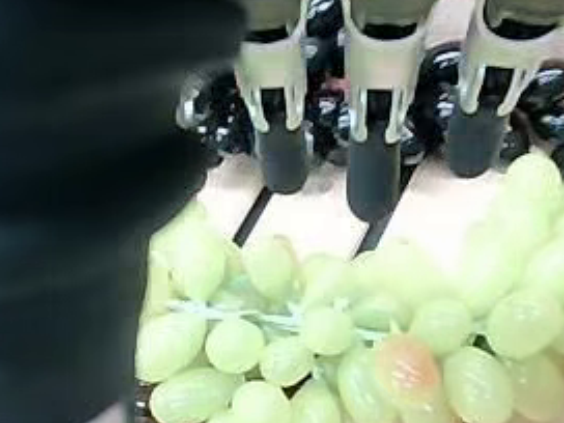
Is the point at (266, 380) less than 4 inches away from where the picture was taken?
No.

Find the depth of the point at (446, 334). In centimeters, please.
21.4

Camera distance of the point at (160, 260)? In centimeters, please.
24.6

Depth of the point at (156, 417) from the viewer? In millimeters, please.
226

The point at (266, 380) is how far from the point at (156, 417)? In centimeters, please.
4.3

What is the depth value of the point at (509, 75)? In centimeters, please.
15.0

